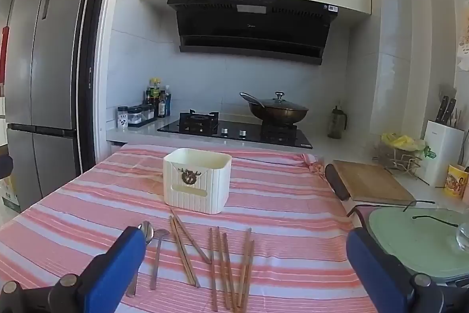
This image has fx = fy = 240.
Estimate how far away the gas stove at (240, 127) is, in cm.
131.8
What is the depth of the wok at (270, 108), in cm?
123.8
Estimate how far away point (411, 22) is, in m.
0.87
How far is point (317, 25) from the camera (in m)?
1.19
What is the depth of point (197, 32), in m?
1.31
